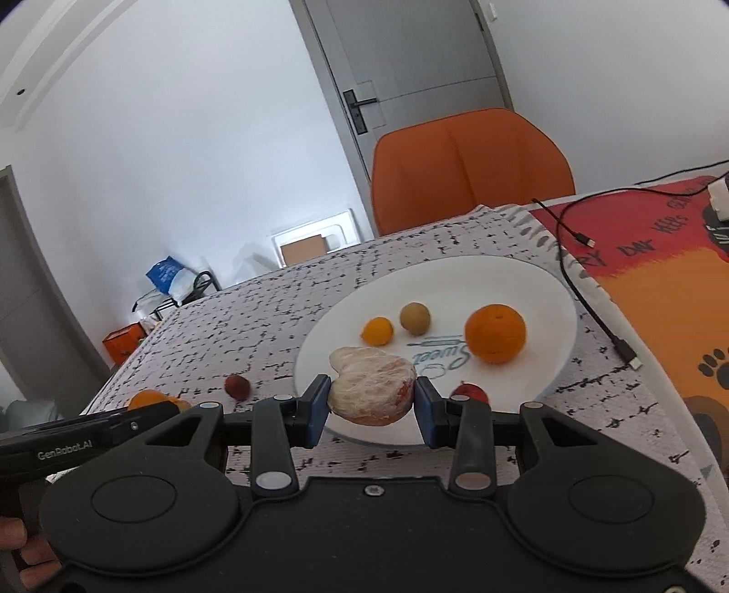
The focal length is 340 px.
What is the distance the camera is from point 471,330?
224 millimetres

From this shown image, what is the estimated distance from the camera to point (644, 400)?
0.494ft

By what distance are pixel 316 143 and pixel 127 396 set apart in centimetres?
152.0

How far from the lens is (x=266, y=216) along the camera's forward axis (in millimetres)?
1760

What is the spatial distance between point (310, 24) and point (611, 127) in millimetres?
1411

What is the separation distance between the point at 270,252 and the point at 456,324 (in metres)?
1.738

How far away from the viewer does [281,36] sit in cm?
127.0

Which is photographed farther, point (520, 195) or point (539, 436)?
point (520, 195)

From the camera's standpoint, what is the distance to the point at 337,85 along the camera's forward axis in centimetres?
140.8

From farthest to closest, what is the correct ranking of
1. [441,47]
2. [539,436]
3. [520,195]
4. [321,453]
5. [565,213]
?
[441,47] → [520,195] → [565,213] → [321,453] → [539,436]

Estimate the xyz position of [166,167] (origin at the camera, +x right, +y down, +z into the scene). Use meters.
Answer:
(-1.209, -0.775, 1.593)

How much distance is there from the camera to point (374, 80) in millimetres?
1397

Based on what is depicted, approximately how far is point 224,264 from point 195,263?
212 millimetres

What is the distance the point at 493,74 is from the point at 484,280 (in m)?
1.613

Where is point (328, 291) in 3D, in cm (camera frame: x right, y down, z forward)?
(-5.7, -1.2, 42.2)

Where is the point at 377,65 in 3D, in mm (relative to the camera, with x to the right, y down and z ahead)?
(16, -1134, 1356)

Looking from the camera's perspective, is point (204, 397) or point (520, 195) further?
point (520, 195)

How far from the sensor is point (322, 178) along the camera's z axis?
1.655m

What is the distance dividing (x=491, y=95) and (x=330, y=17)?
896mm

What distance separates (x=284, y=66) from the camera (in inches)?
53.49

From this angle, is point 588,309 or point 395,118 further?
point 395,118

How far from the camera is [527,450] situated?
7.1 cm

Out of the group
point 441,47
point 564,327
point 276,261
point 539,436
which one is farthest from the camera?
point 276,261
